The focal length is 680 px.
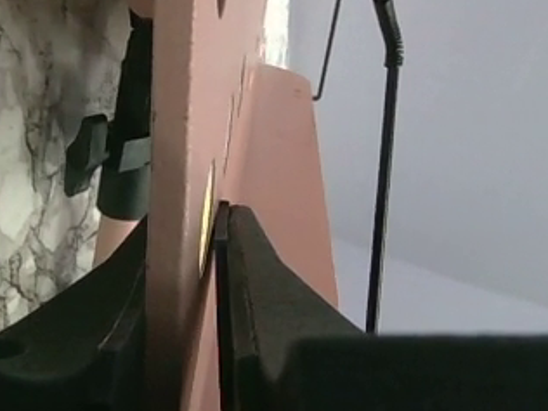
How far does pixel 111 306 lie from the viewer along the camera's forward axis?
0.088 meters

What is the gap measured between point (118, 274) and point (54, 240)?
0.704ft

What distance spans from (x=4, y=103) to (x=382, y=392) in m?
0.219

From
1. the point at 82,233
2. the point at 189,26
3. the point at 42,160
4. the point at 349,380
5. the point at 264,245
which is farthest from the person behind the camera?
the point at 82,233

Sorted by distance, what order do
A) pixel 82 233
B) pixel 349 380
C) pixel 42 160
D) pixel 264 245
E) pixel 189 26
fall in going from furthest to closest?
1. pixel 82 233
2. pixel 42 160
3. pixel 264 245
4. pixel 189 26
5. pixel 349 380

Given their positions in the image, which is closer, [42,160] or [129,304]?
[129,304]

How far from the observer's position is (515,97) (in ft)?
2.324

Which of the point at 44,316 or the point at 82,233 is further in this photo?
the point at 82,233

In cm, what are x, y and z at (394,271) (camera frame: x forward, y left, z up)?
(118.1, -20.2, -10.9)

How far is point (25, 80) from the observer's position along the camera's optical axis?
23.4cm

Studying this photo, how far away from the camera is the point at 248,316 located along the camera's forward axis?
0.086 metres

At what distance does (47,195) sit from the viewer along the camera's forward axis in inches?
11.04

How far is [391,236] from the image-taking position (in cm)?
110.6

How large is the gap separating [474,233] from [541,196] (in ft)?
0.525

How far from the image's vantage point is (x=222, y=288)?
10.0 centimetres

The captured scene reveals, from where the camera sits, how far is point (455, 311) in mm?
1154

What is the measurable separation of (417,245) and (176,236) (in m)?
1.049

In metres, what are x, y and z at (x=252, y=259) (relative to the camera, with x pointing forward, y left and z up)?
(0.108, 0.004, -0.008)

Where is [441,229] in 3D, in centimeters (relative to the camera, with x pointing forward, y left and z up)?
(103.0, -24.6, -3.4)

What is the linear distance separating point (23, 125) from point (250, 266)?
16.9 centimetres

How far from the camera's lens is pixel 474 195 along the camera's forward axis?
0.911 metres

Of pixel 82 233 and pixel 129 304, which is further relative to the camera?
pixel 82 233

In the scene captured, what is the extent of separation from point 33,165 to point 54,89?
0.031 m
